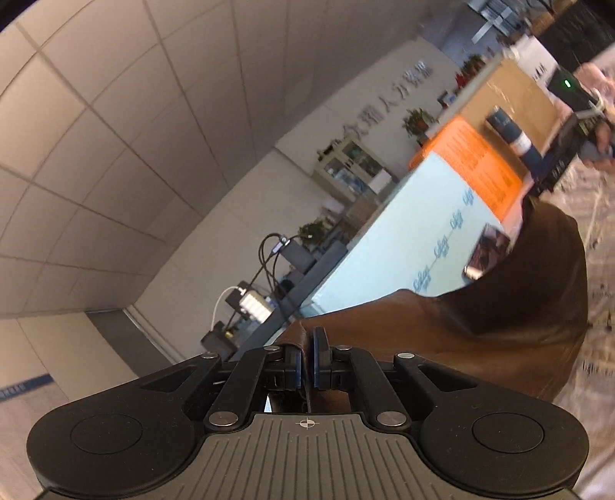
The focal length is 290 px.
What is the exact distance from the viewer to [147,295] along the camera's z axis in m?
3.788

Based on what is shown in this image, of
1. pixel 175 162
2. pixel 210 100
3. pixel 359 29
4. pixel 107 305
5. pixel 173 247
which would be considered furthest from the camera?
pixel 173 247

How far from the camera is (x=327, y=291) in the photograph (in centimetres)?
44.7

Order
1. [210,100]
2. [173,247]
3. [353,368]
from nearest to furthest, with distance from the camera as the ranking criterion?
[353,368] → [210,100] → [173,247]

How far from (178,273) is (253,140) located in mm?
2100

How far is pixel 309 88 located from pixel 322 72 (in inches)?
10.96

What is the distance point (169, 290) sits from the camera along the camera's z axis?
3.801 m

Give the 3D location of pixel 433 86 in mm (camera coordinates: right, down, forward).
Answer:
(2235, -3142, 4024)

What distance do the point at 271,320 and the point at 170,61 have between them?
184.9cm

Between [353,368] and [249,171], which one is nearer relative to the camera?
[353,368]

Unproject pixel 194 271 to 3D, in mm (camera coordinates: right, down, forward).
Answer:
(-1587, 109, 3825)

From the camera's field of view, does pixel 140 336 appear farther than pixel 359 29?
Yes

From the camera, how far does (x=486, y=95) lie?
2.071 ft

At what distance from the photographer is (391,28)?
3189 mm

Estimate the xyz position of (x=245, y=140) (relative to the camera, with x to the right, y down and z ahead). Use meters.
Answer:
(-0.731, -1.463, 3.143)

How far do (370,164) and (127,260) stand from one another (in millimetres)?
3367

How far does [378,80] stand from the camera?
156.60 inches

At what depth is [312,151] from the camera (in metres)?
3.916

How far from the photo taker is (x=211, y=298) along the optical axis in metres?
3.830

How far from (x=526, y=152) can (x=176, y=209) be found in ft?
10.726

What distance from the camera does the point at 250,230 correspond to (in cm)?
389.1

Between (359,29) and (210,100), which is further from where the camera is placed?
(359,29)

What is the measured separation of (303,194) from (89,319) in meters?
3.296
